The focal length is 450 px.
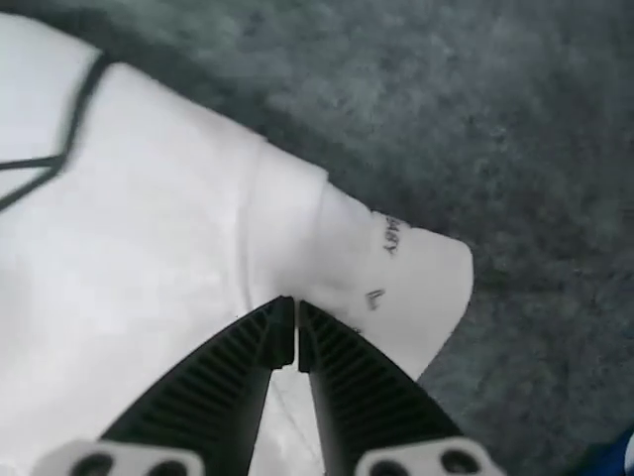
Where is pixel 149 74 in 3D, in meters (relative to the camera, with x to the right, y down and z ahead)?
(-0.046, -0.042, 0.117)

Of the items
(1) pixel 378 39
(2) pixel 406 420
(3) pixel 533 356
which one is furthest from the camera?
(3) pixel 533 356

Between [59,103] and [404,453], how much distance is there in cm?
11.1

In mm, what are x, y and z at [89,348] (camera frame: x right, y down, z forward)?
(-72, 33, 135)

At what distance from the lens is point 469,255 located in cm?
12.6

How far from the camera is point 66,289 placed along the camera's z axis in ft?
0.42

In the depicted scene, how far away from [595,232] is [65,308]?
0.516ft

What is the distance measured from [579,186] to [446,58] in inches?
2.09

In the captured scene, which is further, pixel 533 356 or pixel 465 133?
pixel 533 356

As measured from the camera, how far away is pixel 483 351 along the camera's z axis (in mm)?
146

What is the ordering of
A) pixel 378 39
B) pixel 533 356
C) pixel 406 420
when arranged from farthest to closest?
pixel 533 356 > pixel 378 39 > pixel 406 420

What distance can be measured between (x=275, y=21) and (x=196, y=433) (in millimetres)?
96

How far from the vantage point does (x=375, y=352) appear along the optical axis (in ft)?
0.35

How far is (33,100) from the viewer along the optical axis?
0.11m

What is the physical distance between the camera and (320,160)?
4.89 inches

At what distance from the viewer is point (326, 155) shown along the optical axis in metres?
0.12

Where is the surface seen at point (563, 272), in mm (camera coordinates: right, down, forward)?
(72, 10, 136)

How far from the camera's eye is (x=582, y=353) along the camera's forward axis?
0.15 metres

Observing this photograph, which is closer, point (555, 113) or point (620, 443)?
point (555, 113)

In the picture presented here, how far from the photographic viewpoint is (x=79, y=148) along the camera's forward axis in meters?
0.12

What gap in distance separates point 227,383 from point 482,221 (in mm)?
84

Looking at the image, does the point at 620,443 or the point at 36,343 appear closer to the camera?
the point at 36,343

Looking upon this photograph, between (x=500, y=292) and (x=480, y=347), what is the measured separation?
0.067 feet
